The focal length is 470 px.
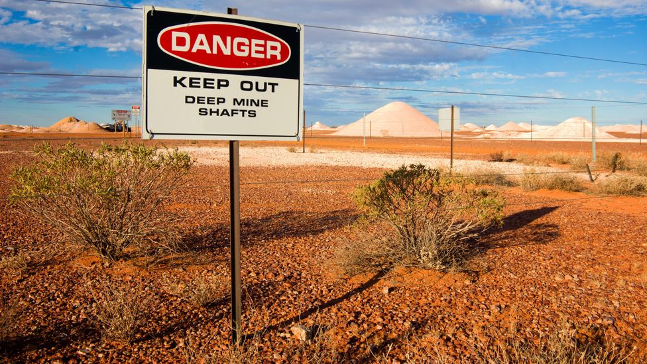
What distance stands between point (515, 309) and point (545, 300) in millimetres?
567

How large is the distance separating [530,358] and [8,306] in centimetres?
475

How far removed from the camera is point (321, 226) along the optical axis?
867cm

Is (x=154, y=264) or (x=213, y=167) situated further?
(x=213, y=167)

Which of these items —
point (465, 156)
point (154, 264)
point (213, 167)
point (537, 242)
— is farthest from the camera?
point (465, 156)

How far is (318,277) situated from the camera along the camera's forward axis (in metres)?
5.85

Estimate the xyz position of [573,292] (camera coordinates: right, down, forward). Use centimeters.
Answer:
(293, 129, 546)

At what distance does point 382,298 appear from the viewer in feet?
17.1

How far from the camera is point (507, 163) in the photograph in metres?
23.9

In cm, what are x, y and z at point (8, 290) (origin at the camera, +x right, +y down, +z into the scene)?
(-344, 118, 508)

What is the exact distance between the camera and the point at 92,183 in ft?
19.0

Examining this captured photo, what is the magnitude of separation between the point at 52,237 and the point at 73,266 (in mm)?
1504

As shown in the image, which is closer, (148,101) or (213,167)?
(148,101)

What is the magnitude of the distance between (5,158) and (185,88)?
2423 centimetres

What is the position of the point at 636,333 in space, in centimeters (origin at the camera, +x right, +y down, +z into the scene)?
(299, 145, 445)

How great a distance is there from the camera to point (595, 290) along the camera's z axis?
551 centimetres

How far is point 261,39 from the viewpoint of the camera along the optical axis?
380 cm

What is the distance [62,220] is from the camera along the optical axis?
628 cm

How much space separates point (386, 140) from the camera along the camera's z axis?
6731cm

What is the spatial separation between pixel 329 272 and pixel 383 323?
1.57 meters

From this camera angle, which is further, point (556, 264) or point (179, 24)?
point (556, 264)

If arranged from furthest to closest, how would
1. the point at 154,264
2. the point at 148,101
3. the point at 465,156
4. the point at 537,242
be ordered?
1. the point at 465,156
2. the point at 537,242
3. the point at 154,264
4. the point at 148,101

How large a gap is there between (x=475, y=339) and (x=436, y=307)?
0.73m
